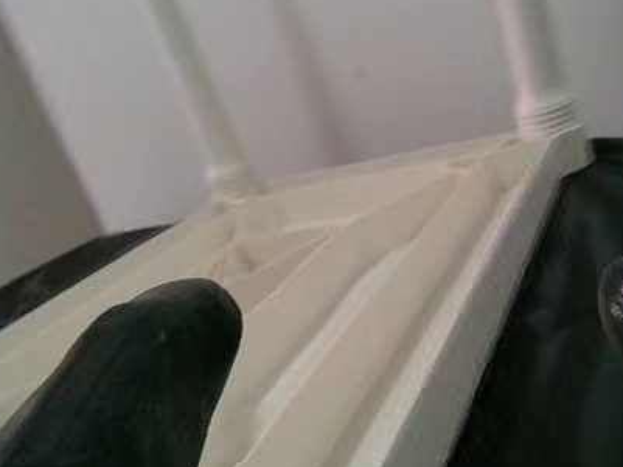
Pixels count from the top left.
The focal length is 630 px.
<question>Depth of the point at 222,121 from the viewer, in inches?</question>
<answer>Approximately 24.6 inches</answer>
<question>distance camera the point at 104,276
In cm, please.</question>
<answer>Approximately 49.5 centimeters</answer>
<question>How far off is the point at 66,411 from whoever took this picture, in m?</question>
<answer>Approximately 0.066 meters</answer>
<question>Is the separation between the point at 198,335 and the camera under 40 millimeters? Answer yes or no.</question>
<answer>No</answer>
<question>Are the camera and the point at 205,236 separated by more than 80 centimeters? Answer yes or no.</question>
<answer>No</answer>
